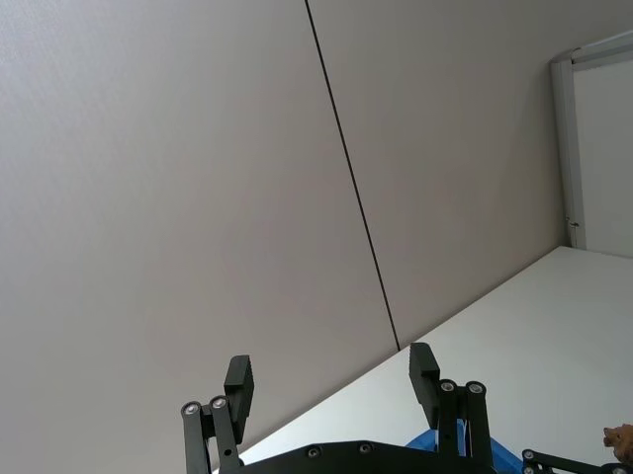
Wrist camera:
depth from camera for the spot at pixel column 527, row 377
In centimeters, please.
49.2 cm

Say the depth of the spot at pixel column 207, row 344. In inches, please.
18.4 in

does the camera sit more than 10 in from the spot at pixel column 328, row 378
yes

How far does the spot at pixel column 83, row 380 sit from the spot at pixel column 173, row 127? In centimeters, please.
28.6 cm

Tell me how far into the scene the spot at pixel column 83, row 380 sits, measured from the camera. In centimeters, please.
40.8 cm

